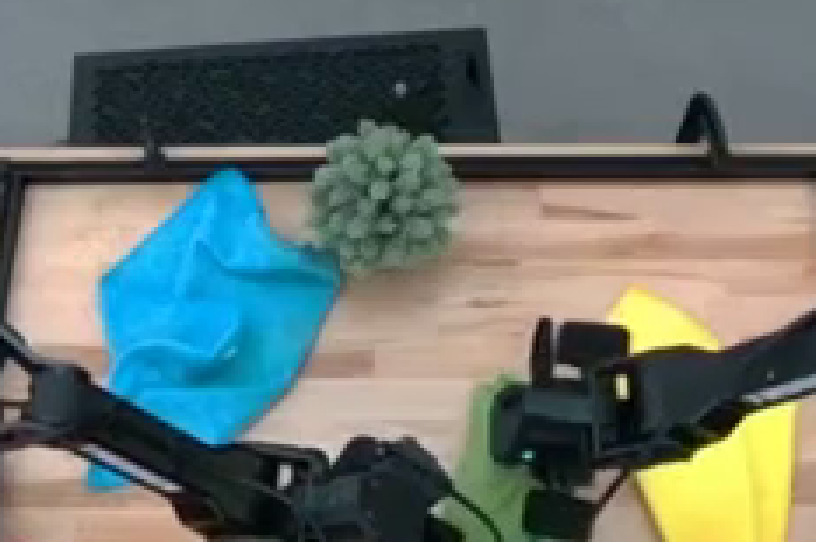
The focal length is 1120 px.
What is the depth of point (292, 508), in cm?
84.3
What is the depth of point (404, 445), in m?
0.936
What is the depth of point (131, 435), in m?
0.752
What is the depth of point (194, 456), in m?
0.801
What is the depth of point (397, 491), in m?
0.840
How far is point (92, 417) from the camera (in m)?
0.726
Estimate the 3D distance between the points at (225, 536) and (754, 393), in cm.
39.4
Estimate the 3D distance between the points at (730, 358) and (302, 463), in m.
0.331
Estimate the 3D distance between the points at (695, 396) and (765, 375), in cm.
5.3
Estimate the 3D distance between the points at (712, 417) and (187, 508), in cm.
38.3
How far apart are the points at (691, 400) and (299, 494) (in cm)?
29.9
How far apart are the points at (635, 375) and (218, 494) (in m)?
0.316
